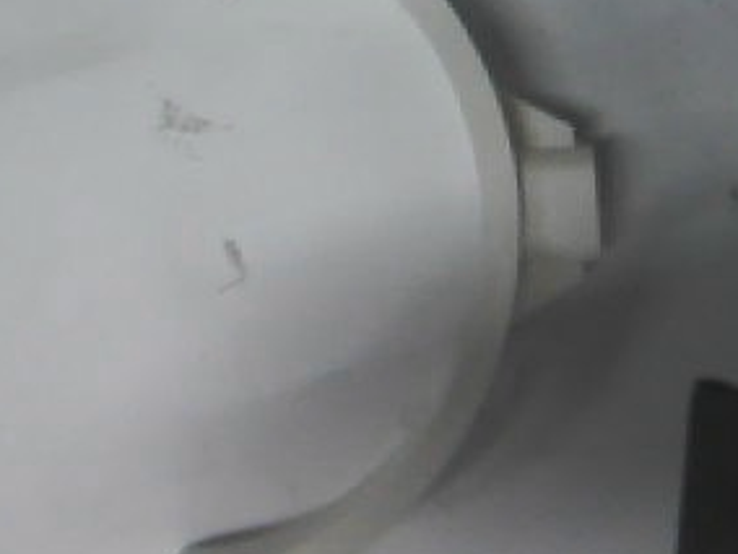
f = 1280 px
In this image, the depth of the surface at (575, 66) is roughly 0.21 meters.
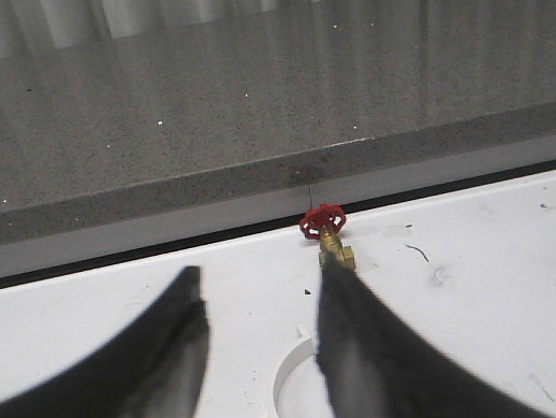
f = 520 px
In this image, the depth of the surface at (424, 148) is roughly 0.59 meters.
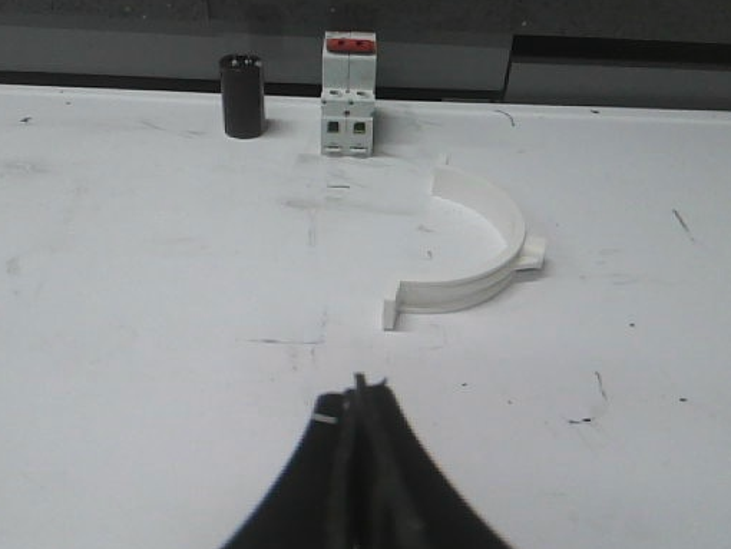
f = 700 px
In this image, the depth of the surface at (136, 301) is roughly 0.35 meters.
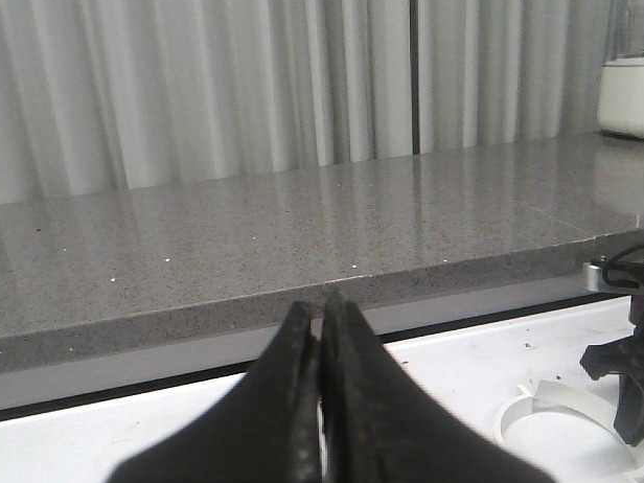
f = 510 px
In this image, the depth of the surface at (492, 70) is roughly 1.27 meters.
